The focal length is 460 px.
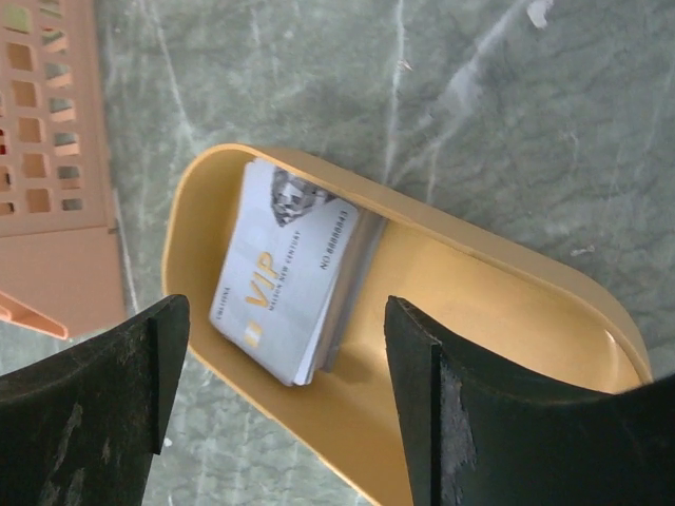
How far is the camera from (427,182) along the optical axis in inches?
7.30

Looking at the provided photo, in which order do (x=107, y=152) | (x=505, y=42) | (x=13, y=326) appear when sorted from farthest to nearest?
(x=13, y=326) → (x=107, y=152) → (x=505, y=42)

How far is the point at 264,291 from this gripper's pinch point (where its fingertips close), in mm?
52

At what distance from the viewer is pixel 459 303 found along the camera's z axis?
18.2 cm

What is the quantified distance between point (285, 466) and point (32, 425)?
211 mm

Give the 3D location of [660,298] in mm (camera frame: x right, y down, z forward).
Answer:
(102, 15, 152)

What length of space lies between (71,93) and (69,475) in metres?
0.272

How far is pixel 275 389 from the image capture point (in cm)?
20.1

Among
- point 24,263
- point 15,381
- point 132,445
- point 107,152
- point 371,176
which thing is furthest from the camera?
point 107,152

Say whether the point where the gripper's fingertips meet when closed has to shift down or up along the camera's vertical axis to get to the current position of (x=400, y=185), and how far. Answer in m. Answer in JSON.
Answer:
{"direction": "up", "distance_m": 0.046}

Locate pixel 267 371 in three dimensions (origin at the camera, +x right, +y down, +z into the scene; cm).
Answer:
(-3.3, 5.4, 20.9)

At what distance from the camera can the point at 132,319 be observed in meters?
0.116

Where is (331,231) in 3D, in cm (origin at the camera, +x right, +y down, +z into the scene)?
(-0.3, -0.8, 17.6)

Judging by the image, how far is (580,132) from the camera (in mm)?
156

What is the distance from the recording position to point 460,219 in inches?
6.60

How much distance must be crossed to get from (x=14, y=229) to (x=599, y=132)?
286 millimetres

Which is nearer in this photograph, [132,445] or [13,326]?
[132,445]

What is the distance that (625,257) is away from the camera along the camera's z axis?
155mm

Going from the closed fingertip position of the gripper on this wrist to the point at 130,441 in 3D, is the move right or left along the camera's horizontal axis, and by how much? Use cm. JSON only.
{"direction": "left", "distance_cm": 2.8}

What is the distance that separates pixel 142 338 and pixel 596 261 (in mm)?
145

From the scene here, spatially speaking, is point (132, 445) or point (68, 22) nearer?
point (132, 445)

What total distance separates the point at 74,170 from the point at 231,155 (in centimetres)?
15.6

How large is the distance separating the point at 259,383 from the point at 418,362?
0.114 m

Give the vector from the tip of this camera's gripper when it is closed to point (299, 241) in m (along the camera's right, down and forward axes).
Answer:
(0.001, -0.022, 0.037)

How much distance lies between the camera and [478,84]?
170 mm

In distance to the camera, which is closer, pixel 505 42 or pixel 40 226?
pixel 505 42

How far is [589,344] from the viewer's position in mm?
161
